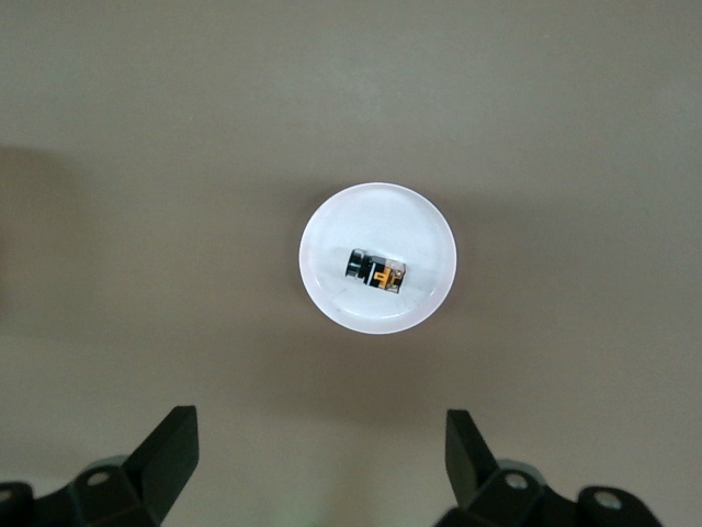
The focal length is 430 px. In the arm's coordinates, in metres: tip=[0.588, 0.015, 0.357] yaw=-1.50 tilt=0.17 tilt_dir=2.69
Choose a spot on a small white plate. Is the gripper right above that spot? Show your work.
Small white plate: at (384, 220)
Spot straight below the gripper: (367, 237)
Gap right in the image ≈ 0.020 m
Gap up in the image ≈ 0.022 m
Image right, in the arm's axes = (cos(yaw), sin(yaw)) = (cos(-1.50), sin(-1.50)) = (0.071, -0.997)
Image up, in the arm's axes = (-sin(yaw), cos(yaw)) = (0.997, 0.071)
Move = gap right × image right + gap up × image up = 0.020 × (0.071, -0.997) + 0.022 × (0.997, 0.071) = (0.023, -0.018) m
Goal = tip + move = (0.588, 0.015) + (0.023, -0.018) = (0.611, -0.003) m
Distance to move = √(0.023² + (-0.018)²) = 0.029 m
Lined up (within 0.02 m)? 0.029 ≥ 0.02, so no
